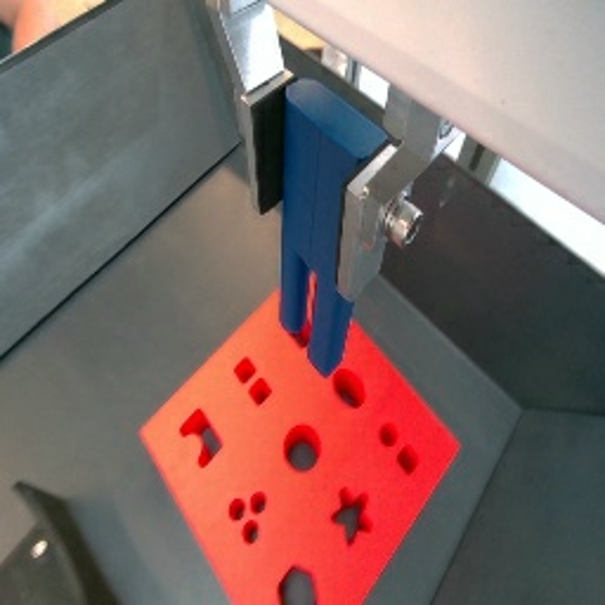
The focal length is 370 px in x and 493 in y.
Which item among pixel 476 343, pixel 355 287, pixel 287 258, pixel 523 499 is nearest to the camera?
pixel 355 287

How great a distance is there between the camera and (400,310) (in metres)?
0.483

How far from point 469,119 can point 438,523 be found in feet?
1.286

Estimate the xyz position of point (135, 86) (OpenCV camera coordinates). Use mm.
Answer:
(-226, -229, 517)

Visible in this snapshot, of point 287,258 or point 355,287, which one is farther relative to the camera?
point 287,258

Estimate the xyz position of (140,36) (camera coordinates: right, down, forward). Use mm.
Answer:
(-220, -283, 518)

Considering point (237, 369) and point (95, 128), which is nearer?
point (237, 369)

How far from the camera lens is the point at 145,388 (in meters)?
0.442

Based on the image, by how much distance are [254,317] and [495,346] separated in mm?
279

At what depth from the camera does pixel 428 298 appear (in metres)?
0.464

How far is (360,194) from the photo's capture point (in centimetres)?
11.0

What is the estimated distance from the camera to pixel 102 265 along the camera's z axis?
0.507 metres

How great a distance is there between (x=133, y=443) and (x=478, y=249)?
0.416 metres

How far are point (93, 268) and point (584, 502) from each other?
0.586 meters

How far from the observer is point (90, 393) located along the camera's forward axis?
1.440ft

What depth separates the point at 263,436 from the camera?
0.371 meters

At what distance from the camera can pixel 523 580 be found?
319 mm

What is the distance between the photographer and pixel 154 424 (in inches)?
14.76

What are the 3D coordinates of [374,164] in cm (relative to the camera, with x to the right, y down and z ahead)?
(2.4, -3.2, 11.4)

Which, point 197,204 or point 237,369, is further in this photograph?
point 197,204

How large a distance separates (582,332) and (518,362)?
0.237ft

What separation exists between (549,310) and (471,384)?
112mm

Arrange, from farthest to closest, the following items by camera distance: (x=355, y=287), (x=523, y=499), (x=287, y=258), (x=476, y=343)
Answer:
(x=476, y=343) → (x=523, y=499) → (x=287, y=258) → (x=355, y=287)
